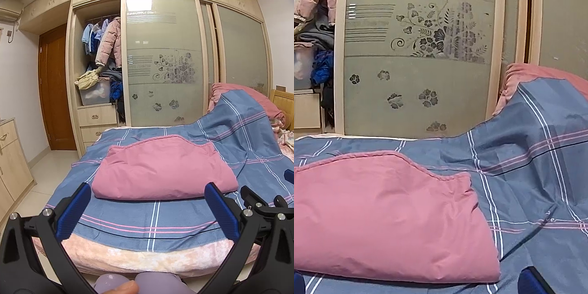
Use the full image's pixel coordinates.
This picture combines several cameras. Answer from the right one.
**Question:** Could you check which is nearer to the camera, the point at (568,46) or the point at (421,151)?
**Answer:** point at (421,151)

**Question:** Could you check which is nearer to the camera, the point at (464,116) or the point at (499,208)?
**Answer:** point at (499,208)

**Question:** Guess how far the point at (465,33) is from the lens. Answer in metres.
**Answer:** 1.22

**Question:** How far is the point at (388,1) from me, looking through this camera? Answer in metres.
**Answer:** 1.12

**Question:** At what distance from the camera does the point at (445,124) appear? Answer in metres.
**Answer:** 1.36

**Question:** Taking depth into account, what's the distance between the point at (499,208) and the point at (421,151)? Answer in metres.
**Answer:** 0.43

